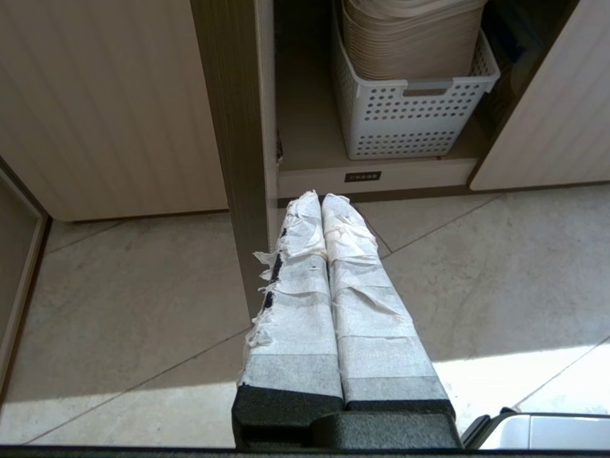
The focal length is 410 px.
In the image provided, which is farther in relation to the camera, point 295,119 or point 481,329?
point 295,119

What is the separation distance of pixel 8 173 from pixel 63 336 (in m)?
0.306

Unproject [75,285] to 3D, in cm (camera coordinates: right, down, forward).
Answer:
(-44.4, 10.9, 77.1)

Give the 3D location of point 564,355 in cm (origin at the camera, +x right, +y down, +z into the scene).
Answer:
(46.2, 22.7, 75.1)

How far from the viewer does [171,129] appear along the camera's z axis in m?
0.629

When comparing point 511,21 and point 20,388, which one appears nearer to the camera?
point 20,388

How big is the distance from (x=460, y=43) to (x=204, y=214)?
0.583 metres

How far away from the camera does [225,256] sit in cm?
83.1

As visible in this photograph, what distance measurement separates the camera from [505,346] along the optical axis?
29.78 inches

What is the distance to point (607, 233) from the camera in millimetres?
901

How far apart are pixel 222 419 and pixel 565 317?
2.144ft

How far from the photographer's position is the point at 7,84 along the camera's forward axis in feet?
1.695

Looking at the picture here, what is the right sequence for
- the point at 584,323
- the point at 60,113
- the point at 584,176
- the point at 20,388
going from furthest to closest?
the point at 584,176
the point at 584,323
the point at 20,388
the point at 60,113

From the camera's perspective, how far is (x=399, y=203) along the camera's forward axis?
3.031 feet

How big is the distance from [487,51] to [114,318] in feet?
2.741

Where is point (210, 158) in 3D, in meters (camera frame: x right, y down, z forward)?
(-0.163, -0.120, 0.701)

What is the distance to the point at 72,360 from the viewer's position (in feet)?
2.289

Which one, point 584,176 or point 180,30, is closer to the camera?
point 180,30

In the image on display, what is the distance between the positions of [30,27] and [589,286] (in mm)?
1012

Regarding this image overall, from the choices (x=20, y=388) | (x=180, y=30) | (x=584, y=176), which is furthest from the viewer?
(x=584, y=176)

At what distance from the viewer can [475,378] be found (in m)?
0.724

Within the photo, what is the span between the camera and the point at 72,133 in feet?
1.985

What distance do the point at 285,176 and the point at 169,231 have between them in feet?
0.886
